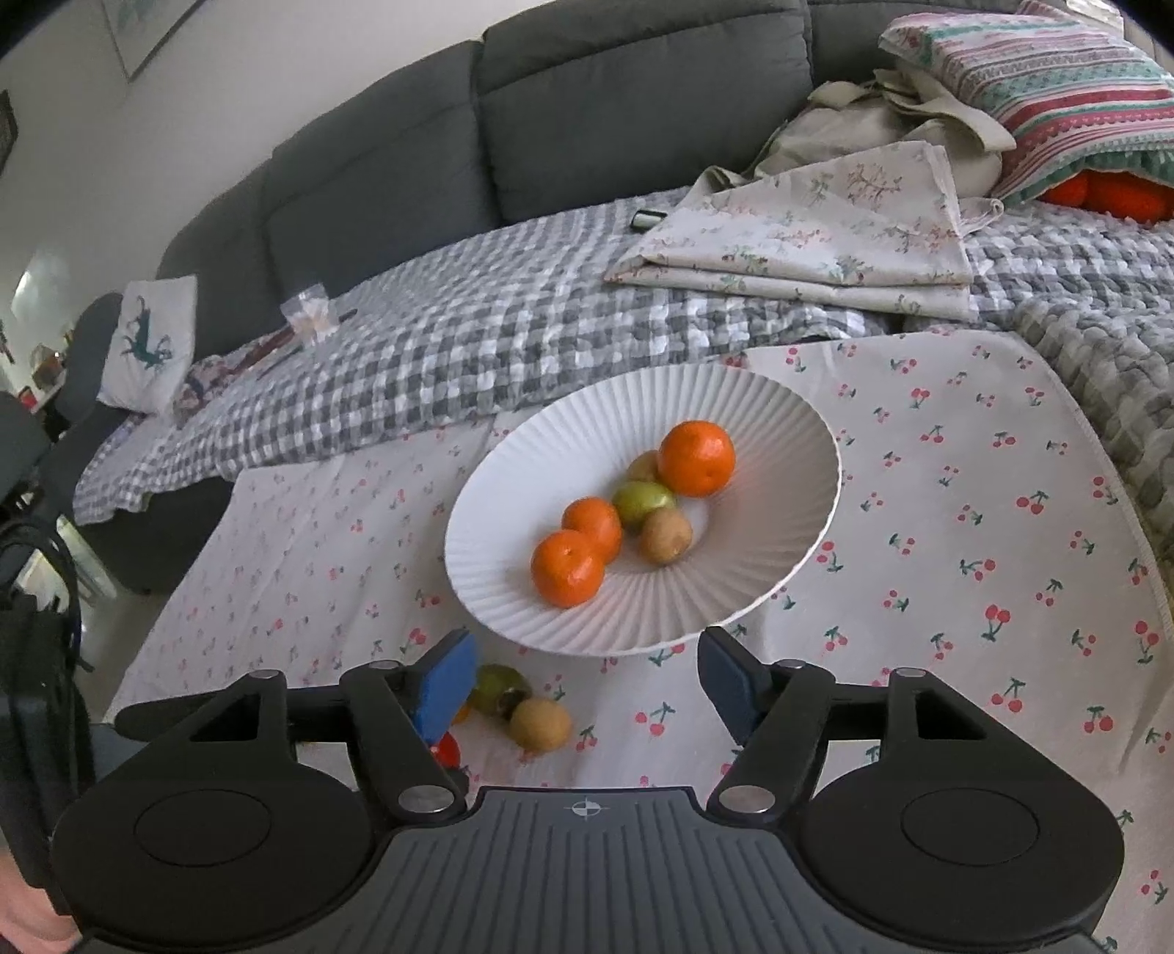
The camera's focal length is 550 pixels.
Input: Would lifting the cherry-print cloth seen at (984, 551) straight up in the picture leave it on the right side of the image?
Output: Yes.
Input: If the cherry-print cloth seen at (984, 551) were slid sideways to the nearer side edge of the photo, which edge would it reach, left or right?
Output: Right.
